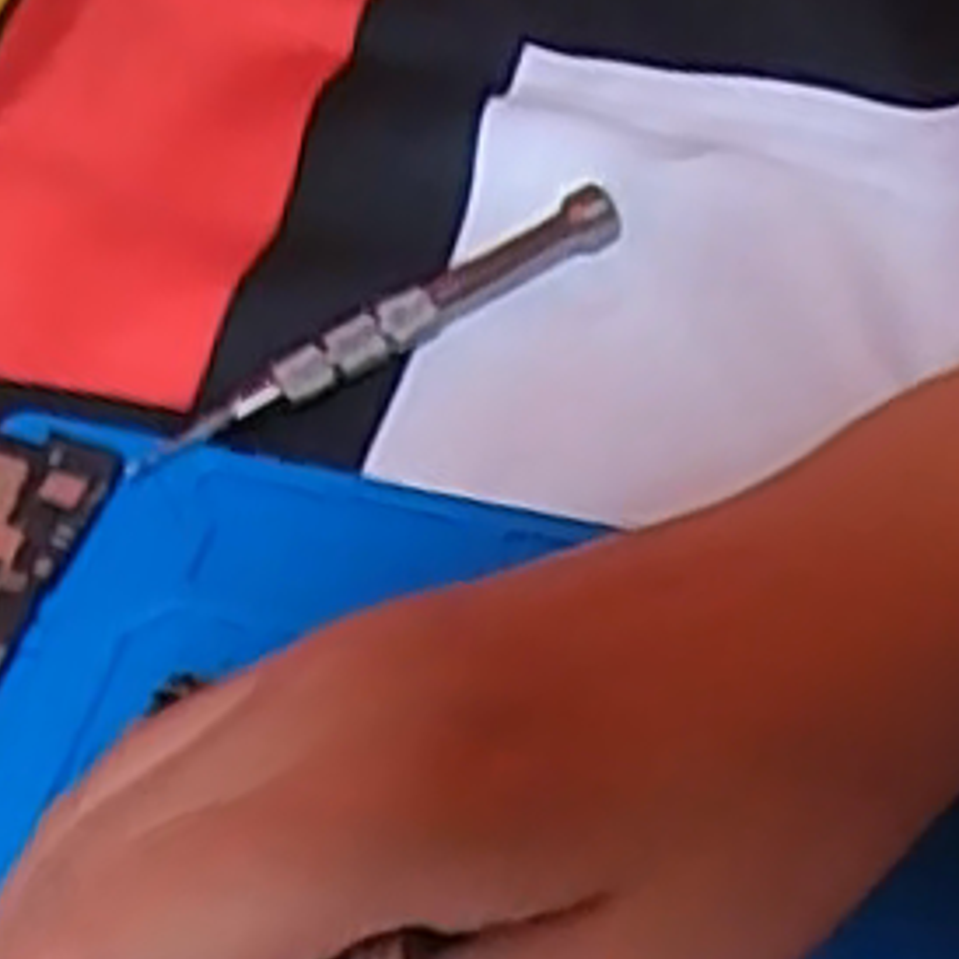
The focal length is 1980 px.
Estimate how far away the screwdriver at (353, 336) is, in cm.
36.7
